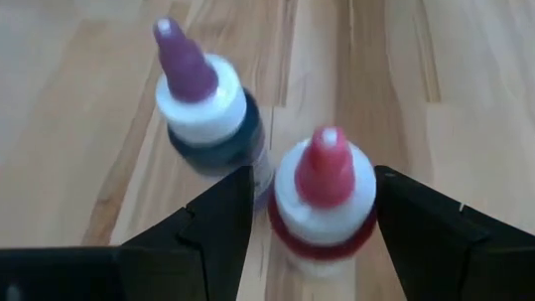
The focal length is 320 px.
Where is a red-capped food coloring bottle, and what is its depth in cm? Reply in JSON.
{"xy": [323, 192], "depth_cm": 8.3}
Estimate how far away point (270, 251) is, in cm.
16.5
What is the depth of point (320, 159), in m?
0.077
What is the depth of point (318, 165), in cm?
7.8
